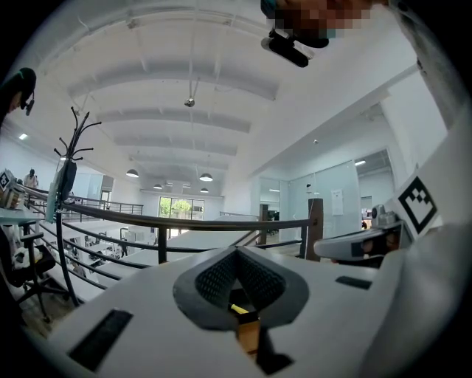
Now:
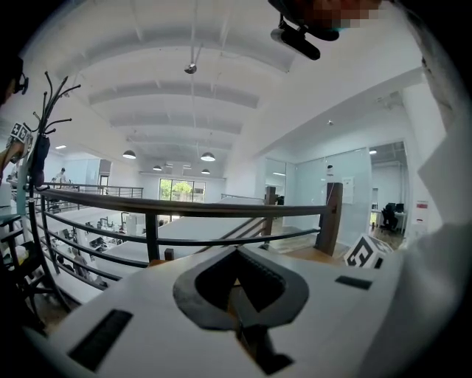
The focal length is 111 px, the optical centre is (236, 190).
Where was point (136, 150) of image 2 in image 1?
[138, 169]
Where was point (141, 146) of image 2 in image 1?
[144, 165]
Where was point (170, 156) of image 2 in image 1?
[171, 176]
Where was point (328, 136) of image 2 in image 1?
[315, 154]
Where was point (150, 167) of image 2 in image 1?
[151, 185]
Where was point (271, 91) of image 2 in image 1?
[260, 117]
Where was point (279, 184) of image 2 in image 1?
[275, 200]
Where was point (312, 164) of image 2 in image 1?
[303, 180]
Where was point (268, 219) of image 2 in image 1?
[263, 234]
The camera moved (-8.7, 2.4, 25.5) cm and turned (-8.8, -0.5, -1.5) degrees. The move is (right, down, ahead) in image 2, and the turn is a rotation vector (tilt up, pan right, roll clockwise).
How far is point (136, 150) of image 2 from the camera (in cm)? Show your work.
Match in image 1: (138, 169)
Lens distortion: too large to triangulate
Depth by eye ≈ 499.3 cm
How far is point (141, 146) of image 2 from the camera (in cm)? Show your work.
Match in image 1: (144, 165)
Lens distortion: too large to triangulate
Depth by eye ≈ 473.3 cm
